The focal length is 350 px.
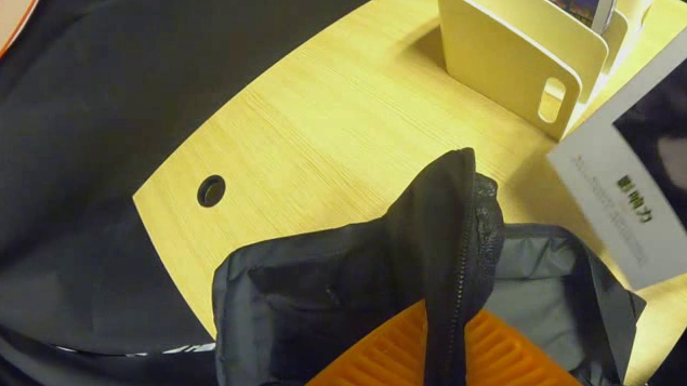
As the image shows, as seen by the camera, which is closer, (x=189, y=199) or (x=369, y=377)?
(x=369, y=377)

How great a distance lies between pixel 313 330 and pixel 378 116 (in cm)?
35.7

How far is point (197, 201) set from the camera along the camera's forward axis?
1.813 ft

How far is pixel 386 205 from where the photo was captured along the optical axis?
17.87 inches

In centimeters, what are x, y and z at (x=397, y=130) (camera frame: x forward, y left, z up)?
(50.0, -7.8, 10.5)

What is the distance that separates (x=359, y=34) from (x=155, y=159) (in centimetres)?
47.5

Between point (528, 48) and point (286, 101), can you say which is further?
point (286, 101)

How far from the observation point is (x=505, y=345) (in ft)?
0.313

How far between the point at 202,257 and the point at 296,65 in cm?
41.8

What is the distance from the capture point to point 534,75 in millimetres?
351

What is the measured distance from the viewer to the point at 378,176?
1.565 ft

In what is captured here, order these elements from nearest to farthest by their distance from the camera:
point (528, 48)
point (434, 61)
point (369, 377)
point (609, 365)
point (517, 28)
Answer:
point (369, 377) → point (609, 365) → point (528, 48) → point (517, 28) → point (434, 61)

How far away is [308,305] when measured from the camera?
0.369 metres

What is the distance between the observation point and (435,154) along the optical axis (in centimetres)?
46.5

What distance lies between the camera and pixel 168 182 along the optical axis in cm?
59.0

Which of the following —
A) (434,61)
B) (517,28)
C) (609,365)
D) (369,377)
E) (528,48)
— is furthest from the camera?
(434,61)

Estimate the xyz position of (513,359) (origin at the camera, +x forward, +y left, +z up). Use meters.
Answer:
(0.087, -0.049, -0.061)

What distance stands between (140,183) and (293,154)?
13.04 inches

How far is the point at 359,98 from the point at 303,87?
0.115 m

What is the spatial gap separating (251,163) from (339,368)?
1.613 ft

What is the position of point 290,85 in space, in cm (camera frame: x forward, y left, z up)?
(59.7, 10.4, 21.5)

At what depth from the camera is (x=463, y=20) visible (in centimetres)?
37.6

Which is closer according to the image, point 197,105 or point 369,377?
point 369,377
